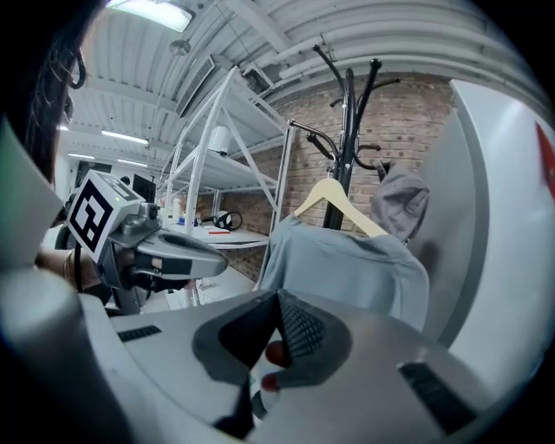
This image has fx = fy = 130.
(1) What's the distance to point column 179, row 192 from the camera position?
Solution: 1.223 m
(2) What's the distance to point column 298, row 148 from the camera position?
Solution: 0.972 m
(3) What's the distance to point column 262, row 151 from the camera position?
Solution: 1.220 m
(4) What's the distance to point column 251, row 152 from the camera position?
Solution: 1.272 m
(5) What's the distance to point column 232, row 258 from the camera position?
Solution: 1.421 m
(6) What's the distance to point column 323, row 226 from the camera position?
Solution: 0.359 m
